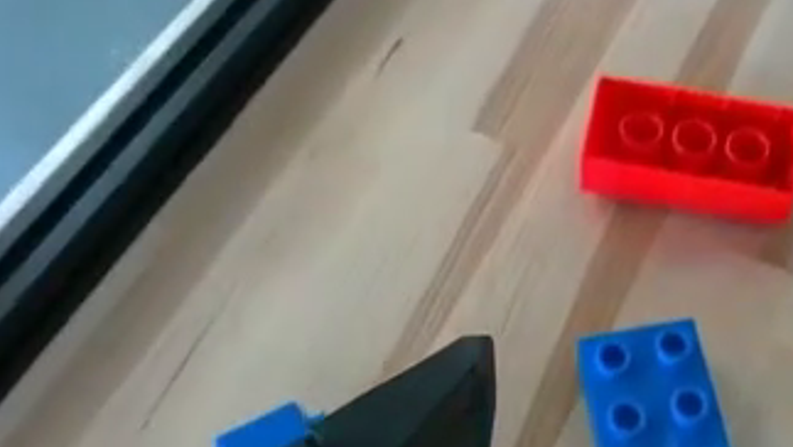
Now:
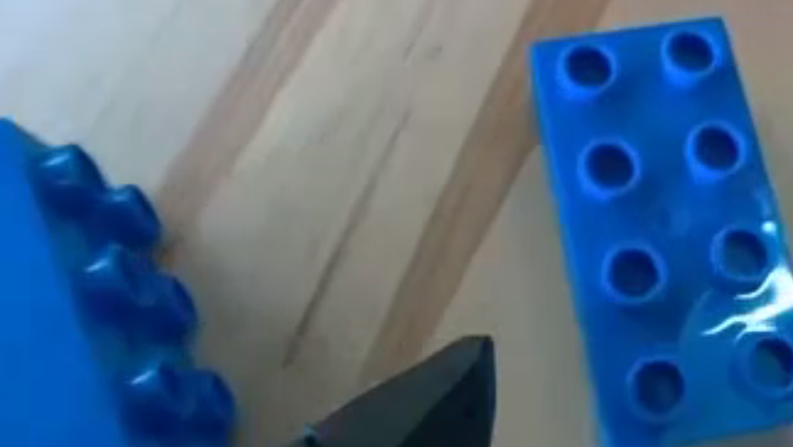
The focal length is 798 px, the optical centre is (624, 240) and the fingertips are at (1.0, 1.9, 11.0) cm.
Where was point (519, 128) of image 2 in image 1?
[568, 386]
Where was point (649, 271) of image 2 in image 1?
out of view
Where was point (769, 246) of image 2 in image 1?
out of view
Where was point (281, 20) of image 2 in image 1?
[423, 313]
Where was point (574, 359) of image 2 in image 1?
out of view
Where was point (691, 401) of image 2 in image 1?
out of view
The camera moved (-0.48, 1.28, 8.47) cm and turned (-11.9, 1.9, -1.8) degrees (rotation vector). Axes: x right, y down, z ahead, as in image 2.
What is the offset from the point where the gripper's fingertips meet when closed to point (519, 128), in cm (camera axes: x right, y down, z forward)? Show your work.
Same point in image 1: (568, 386)
Lens distortion: small
Corrected for the turn = (568, 386) rotated by (11.9, -1.9, 1.8) degrees = (540, 217)
Disparity in y = 217 - 128 = 89 px
Pixels from centre = 217 - 240 = -23 px
Depth = (focal length * move down - pixels from centre * move ahead) / disparity = (798 * 1.28 - (-23) * 8.47) / 89 = (1021.44 - (-194.81)) / 89 = 1216.25 / 89 = 13.7 cm
Right of the camera = (x - centre x) * depth / focal length = (519 - 624) * 13.7 / 798 = -1.8 cm
Down from the camera = (y - centre y) * depth / focal length = (128 - 240) * 13.7 / 798 = -1.9 cm
Offset = (right, down, depth) - fingertips = (-1.8, -1.9, 13.7) - (1.0, 1.9, 11.0) = (-2.8, -3.8, 2.7) cm
If I closed now, would that point be between the fingertips? no
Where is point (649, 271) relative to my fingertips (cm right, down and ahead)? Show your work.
Same point in image 1: out of view, so can't triangulate
Estimated depth ~ 11.3 cm
Right of the camera = (x - centre x) * depth / focal length = (649 - 624) * 11.3 / 798 = 0.4 cm
Down from the camera = (y - centre y) * depth / focal length = (271 - 240) * 11.3 / 798 = 0.4 cm
Offset = (right, down, depth) - fingertips = (0.4, 0.4, 11.3) - (1.0, 1.9, 11.0) = (-0.6, -1.5, 0.3) cm
If I closed now, would that point be between the fingertips? maybe
